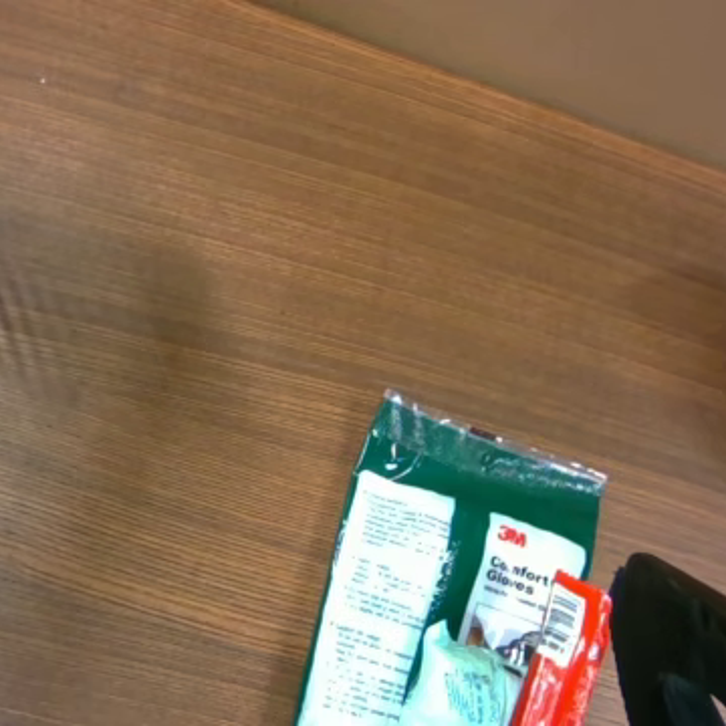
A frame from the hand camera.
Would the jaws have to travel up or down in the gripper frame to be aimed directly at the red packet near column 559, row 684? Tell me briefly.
The gripper should go down.
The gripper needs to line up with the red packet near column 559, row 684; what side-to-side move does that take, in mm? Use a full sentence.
The arm's lateral step to align the jaws with the red packet near column 559, row 684 is 142mm right.
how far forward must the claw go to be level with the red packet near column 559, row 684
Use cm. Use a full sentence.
Depth-wise, along the approach, the red packet near column 559, row 684 lies in front of the fingers by 14.5cm.
